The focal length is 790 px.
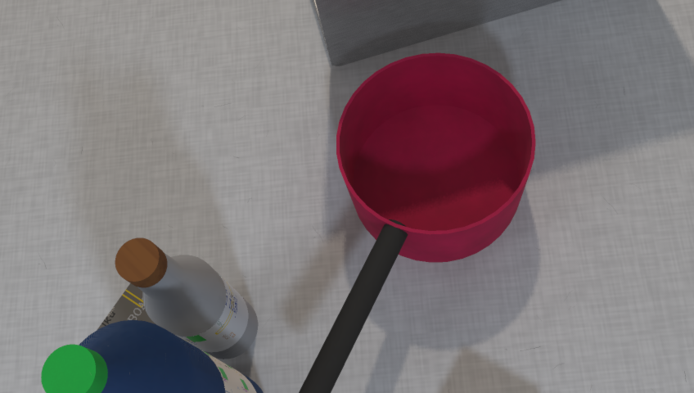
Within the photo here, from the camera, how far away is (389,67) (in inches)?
27.66

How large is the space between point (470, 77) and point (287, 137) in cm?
19.6

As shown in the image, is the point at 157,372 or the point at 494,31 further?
the point at 494,31

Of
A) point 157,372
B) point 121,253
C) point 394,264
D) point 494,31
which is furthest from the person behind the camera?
point 494,31

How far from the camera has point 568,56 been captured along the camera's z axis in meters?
0.791

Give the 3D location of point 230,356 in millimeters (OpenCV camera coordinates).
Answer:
(-106, 146, 714)

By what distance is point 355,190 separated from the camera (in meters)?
0.762

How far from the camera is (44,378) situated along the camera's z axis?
0.415 meters

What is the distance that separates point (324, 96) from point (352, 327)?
286 mm

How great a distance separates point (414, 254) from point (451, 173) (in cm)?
9.5

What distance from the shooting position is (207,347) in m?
0.663

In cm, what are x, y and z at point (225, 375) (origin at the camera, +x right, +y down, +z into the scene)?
(-8.9, 13.1, 57.5)

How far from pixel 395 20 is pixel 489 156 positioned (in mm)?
159

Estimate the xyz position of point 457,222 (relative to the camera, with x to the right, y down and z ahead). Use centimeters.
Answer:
(10.4, 2.4, 73.9)

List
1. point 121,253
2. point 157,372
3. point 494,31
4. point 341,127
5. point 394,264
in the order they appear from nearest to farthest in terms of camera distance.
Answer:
point 157,372, point 121,253, point 341,127, point 394,264, point 494,31

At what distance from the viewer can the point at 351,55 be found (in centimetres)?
79.7

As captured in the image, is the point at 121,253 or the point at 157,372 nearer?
the point at 157,372

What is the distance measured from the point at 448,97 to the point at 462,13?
8.6cm

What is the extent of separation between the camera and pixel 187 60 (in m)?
0.840

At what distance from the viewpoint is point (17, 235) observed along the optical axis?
79.1cm

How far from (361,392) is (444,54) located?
12.21 inches

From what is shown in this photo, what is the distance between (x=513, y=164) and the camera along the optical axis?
0.753 m
